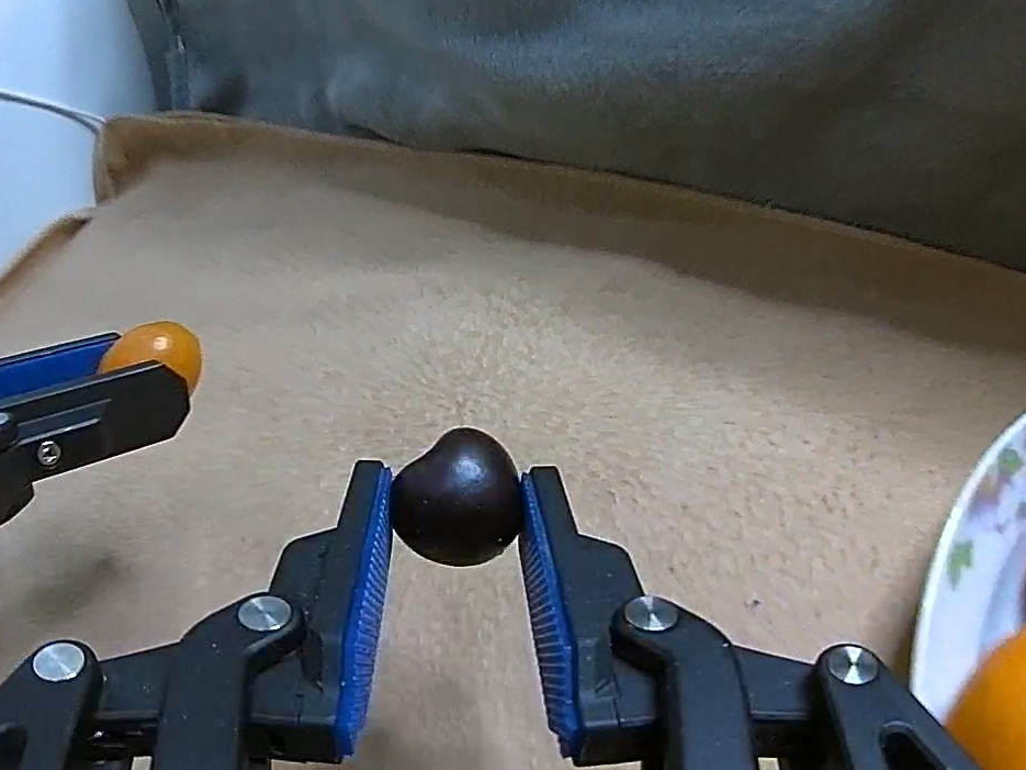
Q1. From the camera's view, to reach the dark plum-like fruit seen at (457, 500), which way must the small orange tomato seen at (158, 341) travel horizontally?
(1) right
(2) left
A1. (1)

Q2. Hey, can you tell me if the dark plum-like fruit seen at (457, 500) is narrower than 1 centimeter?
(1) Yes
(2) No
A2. (2)

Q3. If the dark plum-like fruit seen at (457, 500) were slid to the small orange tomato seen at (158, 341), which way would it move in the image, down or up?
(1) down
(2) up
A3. (2)

